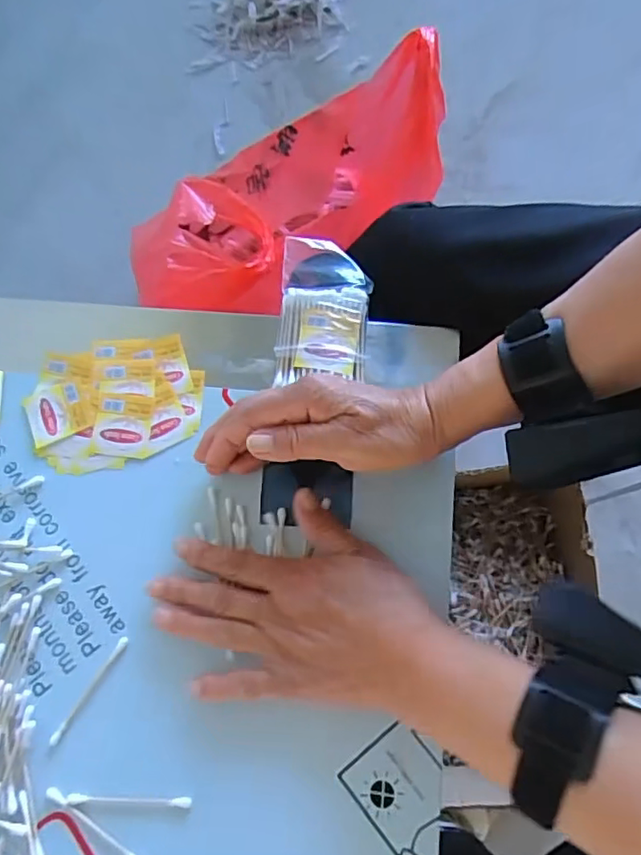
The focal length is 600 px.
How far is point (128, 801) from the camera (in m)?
0.35
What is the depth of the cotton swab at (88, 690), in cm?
36.8
